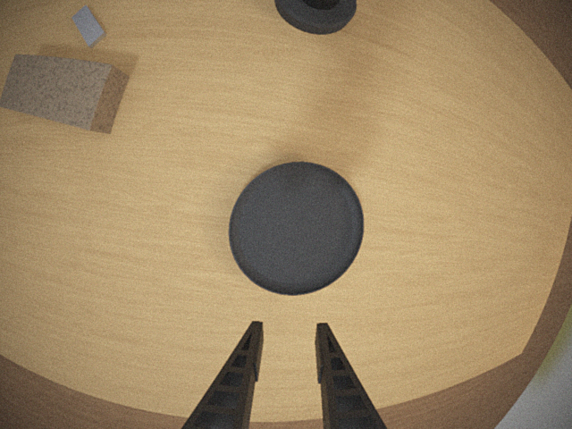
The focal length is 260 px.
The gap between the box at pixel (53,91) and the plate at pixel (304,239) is 6.0 inches.
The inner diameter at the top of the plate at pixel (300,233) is 5.5 inches.
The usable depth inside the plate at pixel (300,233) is 0.4 inches.
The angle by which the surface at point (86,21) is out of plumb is 90°.
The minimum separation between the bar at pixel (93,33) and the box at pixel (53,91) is 1.0 inches.
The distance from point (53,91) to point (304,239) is 12.0 inches.
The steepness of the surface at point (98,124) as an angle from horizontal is 90°.
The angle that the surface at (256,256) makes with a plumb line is 90°.
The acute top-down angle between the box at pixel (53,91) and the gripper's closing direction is 18°.
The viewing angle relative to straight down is 15°.
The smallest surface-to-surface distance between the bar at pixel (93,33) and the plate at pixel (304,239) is 9.5 inches.
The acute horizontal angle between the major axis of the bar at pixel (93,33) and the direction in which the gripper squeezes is 52°.
